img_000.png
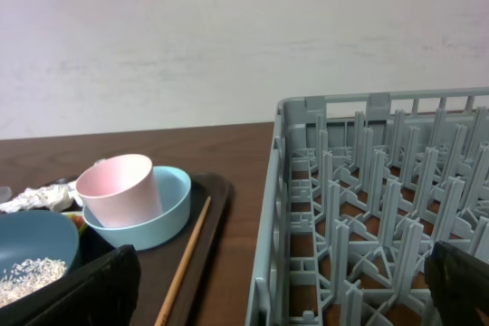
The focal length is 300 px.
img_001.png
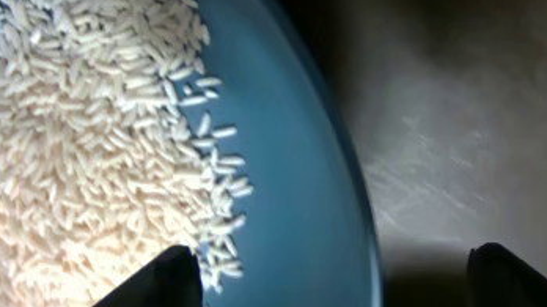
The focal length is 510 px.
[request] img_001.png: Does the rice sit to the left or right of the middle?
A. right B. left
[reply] B
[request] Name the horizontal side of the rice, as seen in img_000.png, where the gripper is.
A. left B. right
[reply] B
